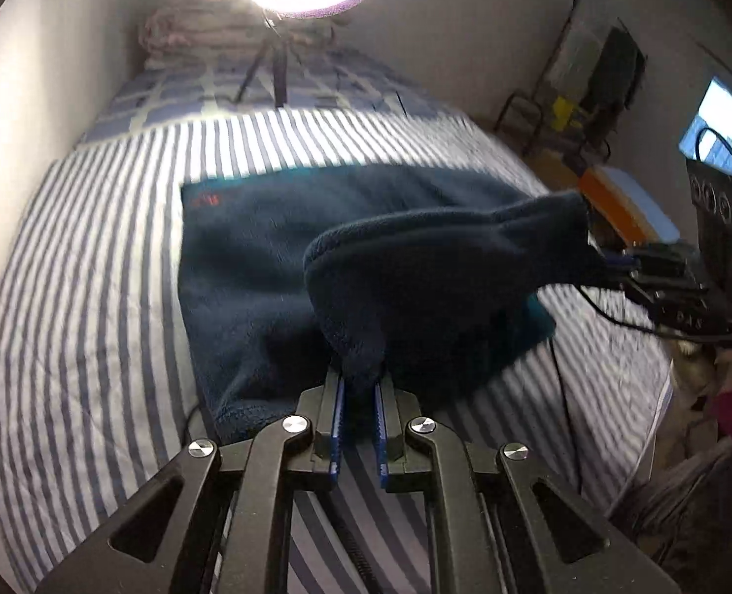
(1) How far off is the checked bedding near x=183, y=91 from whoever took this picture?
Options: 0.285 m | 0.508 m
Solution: 0.508 m
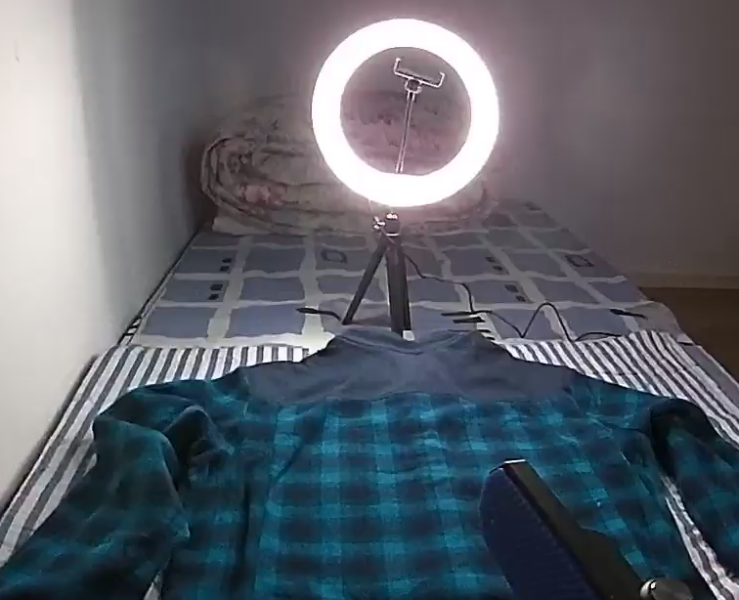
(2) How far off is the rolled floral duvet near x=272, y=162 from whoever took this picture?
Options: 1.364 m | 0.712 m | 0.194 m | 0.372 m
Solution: 1.364 m
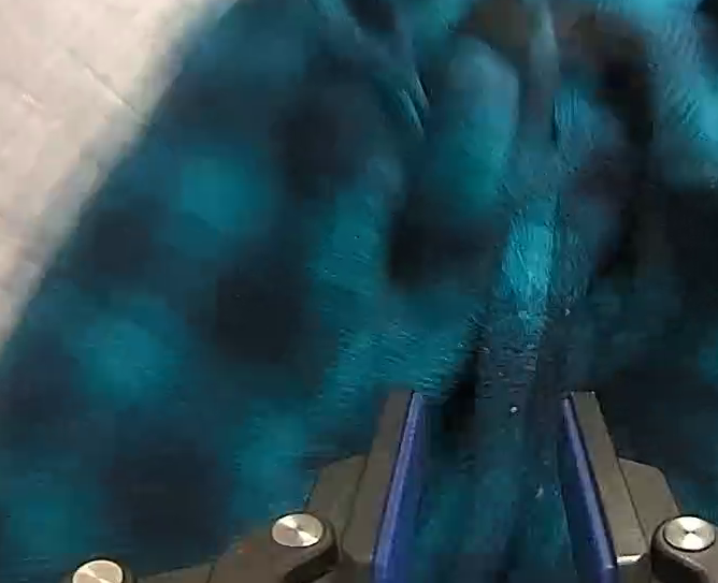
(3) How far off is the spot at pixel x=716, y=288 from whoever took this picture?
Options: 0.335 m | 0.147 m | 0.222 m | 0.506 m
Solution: 0.147 m
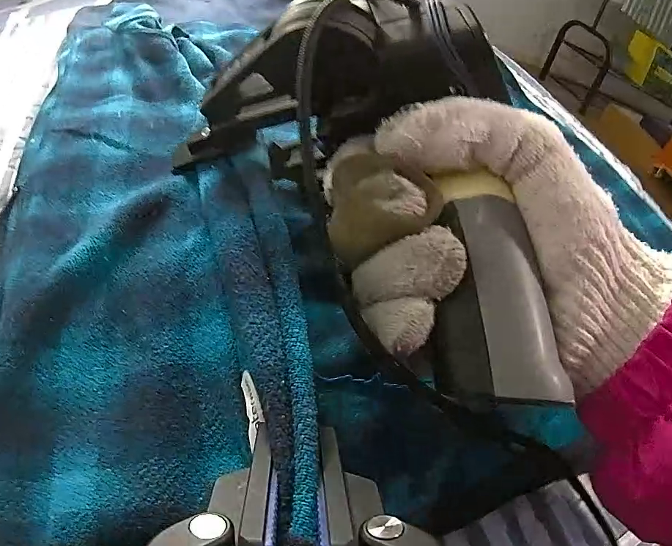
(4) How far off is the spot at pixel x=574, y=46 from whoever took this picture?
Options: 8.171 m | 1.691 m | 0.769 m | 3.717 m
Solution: 1.691 m
